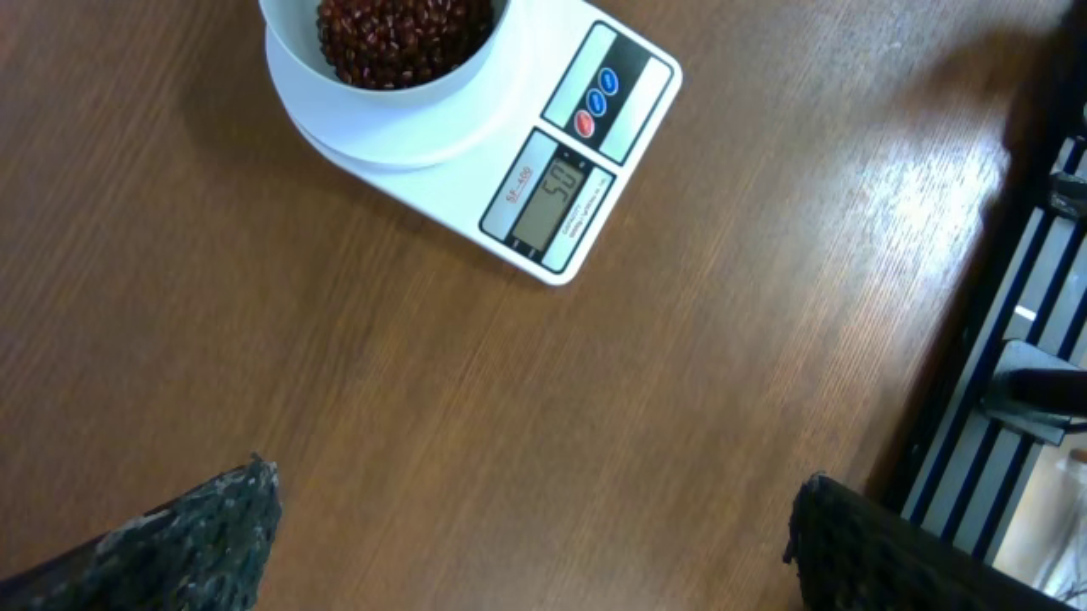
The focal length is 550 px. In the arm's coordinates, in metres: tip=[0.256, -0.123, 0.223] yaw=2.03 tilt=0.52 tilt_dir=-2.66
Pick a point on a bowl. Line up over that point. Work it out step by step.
Bowl: pixel (299, 41)
Going straight down, the gripper lands at: (546, 388)
Gap right in the picture ≈ -0.124 m
Gap up in the picture ≈ 0.174 m
Picture right, in the arm's axes = (cos(yaw), sin(yaw)) = (cos(2.03), sin(2.03)) = (-0.443, 0.896)
Picture up, in the arm's axes = (-sin(yaw), cos(yaw)) = (-0.896, -0.443)
Move = gap right × picture right + gap up × picture up = -0.124 × (-0.443, 0.896) + 0.174 × (-0.896, -0.443) = (-0.101, -0.188) m
New position = tip + move = (0.256, -0.123) + (-0.101, -0.188) = (0.155, -0.311) m
Length of the move = √((-0.101)² + (-0.188)²) = 0.213 m
Already lined up (within 0.02 m)? 0.213 ≥ 0.02, so no
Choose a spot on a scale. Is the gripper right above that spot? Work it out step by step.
Scale: pixel (506, 158)
Going straight down, the gripper lands at: (546, 388)
Gap right in the picture ≈ -0.024 m
Gap up in the picture ≈ 0.131 m
Picture right, in the arm's axes = (cos(yaw), sin(yaw)) = (cos(2.03), sin(2.03)) = (-0.443, 0.896)
Picture up, in the arm's axes = (-sin(yaw), cos(yaw)) = (-0.896, -0.443)
Move = gap right × picture right + gap up × picture up = -0.024 × (-0.443, 0.896) + 0.131 × (-0.896, -0.443) = (-0.107, -0.080) m
New position = tip + move = (0.256, -0.123) + (-0.107, -0.080) = (0.149, -0.203) m
Length of the move = √((-0.107)² + (-0.080)²) = 0.134 m
Lined up (within 0.02 m)? 0.134 ≥ 0.02, so no
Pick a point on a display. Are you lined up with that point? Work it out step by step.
Display: pixel (564, 179)
Going straight down, the gripper lands at: (546, 388)
Gap right in the picture ≈ 0.009 m
Gap up in the picture ≈ 0.122 m
Picture right, in the arm's axes = (cos(yaw), sin(yaw)) = (cos(2.03), sin(2.03)) = (-0.443, 0.896)
Picture up, in the arm's axes = (-sin(yaw), cos(yaw)) = (-0.896, -0.443)
Move = gap right × picture right + gap up × picture up = 0.009 × (-0.443, 0.896) + 0.122 × (-0.896, -0.443) = (-0.113, -0.046) m
New position = tip + move = (0.256, -0.123) + (-0.113, -0.046) = (0.143, -0.169) m
Length of the move = √((-0.113)² + (-0.046)²) = 0.122 m
Lined up (within 0.02 m)? 0.122 ≥ 0.02, so no
